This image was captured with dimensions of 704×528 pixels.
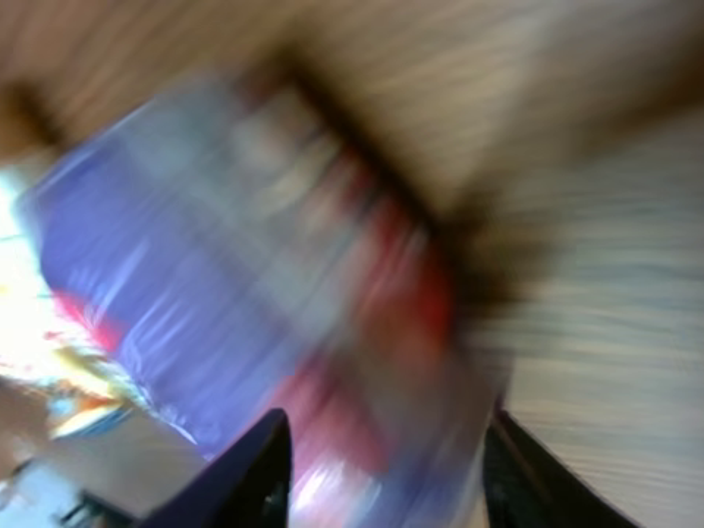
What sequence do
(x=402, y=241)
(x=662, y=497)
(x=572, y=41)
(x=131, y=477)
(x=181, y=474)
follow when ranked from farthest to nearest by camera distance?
(x=131, y=477) → (x=181, y=474) → (x=662, y=497) → (x=402, y=241) → (x=572, y=41)

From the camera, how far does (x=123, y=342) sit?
11.4 cm

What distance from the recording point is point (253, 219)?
109 mm

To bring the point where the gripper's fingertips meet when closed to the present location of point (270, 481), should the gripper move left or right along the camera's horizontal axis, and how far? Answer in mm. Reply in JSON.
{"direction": "left", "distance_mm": 20}

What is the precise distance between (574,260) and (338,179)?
0.212 feet

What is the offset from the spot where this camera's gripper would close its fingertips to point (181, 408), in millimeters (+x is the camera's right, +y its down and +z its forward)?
(-45, -1, 17)

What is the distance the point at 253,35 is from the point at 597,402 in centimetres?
14.9

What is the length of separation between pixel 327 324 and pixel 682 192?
83mm

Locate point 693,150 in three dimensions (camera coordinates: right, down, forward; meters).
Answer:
(0.070, -0.023, 0.092)

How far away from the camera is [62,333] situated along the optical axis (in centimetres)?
31.6

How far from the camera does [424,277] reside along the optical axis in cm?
13.1

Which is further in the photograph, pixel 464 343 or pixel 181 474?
pixel 181 474

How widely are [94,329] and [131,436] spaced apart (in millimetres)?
377

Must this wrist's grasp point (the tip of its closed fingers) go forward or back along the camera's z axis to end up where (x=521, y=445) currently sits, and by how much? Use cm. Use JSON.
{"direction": "back", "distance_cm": 2.0}

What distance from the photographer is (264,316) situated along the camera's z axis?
105 millimetres

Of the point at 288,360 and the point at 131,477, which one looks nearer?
the point at 288,360

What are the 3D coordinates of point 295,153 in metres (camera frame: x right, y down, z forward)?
(-0.014, -0.027, 0.117)

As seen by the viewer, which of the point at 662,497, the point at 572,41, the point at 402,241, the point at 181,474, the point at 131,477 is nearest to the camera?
the point at 572,41

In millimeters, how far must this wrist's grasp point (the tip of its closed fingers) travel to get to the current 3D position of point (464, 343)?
71

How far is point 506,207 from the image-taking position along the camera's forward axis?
12.2 cm

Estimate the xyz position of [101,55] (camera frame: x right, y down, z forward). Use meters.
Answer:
(-0.088, -0.074, 0.172)

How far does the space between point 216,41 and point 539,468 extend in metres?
0.138

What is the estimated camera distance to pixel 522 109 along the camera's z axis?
10.6cm

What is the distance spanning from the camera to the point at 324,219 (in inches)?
4.53

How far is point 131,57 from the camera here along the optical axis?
165 millimetres

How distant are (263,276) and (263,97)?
4.7 centimetres
